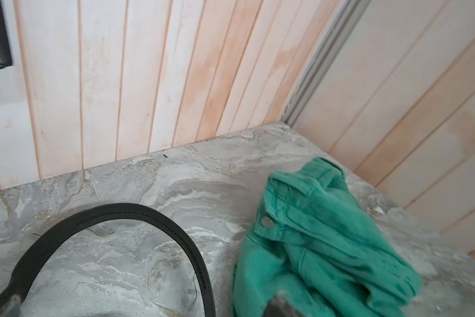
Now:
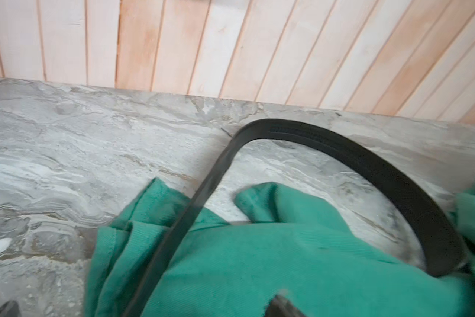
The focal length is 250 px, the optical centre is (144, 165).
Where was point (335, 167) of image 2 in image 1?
[151, 243]
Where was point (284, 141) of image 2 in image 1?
[104, 223]
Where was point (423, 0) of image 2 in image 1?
[201, 52]
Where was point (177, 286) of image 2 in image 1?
out of view
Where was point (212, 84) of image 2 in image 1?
[26, 171]
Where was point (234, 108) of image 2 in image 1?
[56, 192]
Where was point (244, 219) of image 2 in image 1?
out of view
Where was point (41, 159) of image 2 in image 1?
out of view
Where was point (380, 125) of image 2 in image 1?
[199, 157]
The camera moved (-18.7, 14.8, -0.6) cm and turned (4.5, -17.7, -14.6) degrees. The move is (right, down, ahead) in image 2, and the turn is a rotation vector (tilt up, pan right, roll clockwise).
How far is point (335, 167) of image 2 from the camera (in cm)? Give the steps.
In image 1: (151, 243)
Lens distortion: small, but non-square pixels can throw off triangulation
Depth ≈ 36.0 cm
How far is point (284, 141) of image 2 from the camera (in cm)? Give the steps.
In image 1: (104, 223)
Lens distortion: small
Without the rotation = (104, 223) rotated by (-4.5, 17.7, 14.6) degrees = (165, 241)
Parallax in x = 165 - 284 = -119 px
Pixels from centre = 165 - 144 = 21 px
Depth = (focal length · move right - pixels from centre · move ahead) / parallax = (250 · (-18.7) - 21 · (-0.6)) / (-119) = (-4675 - (-12.6)) / (-119) = -4662.4 / (-119) = 39.2 cm
